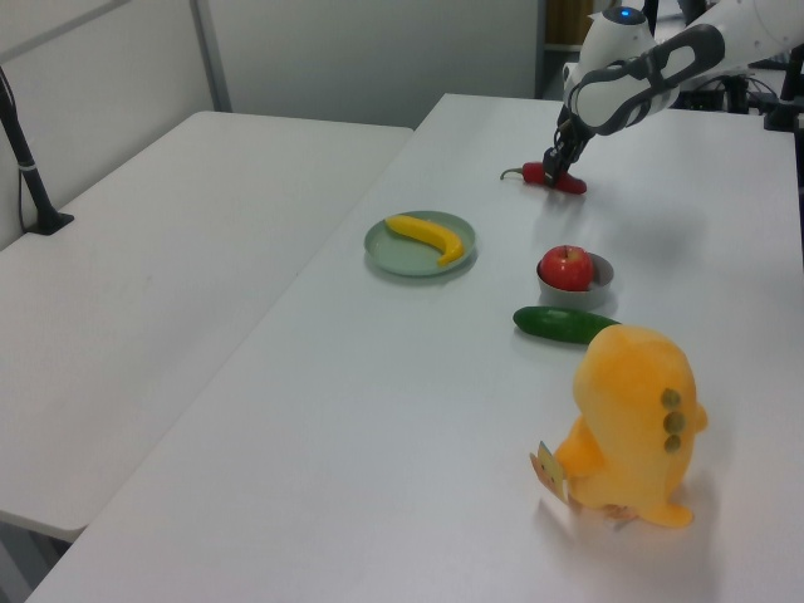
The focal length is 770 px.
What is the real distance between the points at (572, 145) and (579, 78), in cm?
14.5
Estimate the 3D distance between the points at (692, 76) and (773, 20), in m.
0.122
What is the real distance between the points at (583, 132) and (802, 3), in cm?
45.8
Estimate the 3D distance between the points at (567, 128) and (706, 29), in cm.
36.6
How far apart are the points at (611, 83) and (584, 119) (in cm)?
7.5
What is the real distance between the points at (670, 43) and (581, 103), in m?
0.167
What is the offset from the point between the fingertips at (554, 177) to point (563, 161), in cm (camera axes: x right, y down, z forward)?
0.2, -1.9, -7.3
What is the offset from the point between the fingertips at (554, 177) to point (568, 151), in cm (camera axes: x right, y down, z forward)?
0.9, -3.5, -8.4
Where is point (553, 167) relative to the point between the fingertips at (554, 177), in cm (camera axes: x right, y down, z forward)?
-2.0, -0.4, -9.0
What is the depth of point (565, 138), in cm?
138.1
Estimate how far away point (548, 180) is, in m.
1.465
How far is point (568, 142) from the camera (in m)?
1.386
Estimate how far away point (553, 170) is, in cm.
141.3
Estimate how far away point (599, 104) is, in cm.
116.6
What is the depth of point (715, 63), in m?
1.039
